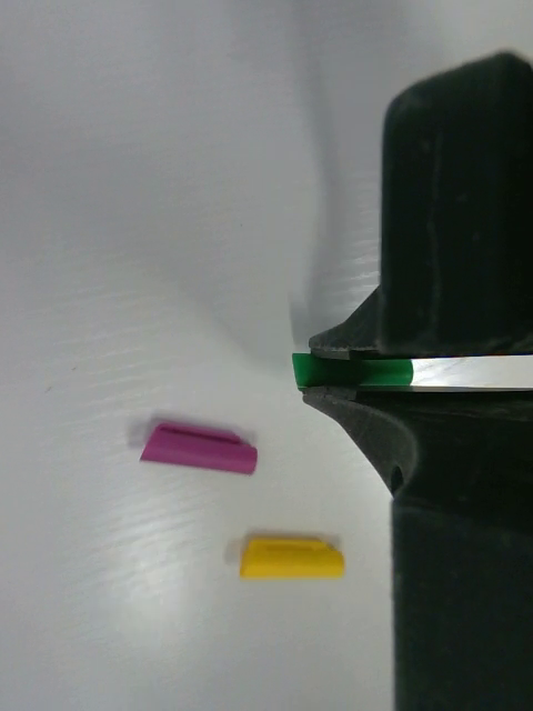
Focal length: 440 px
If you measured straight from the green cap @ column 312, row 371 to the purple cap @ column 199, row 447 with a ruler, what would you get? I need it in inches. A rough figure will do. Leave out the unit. 2
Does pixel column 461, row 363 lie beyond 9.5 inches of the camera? no
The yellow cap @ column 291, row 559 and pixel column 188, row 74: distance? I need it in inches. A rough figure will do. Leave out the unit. 7
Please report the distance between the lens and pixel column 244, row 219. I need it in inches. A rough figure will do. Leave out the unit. 6
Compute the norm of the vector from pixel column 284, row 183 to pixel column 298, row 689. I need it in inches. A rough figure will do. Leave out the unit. 8
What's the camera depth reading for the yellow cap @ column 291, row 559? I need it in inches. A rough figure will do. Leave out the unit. 7
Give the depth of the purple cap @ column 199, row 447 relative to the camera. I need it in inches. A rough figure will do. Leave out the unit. 6
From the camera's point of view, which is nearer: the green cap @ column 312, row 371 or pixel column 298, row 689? green cap @ column 312, row 371
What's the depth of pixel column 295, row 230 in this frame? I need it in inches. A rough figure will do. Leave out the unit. 6
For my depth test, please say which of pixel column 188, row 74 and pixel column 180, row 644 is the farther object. pixel column 180, row 644
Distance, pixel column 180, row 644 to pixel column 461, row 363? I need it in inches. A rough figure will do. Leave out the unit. 6
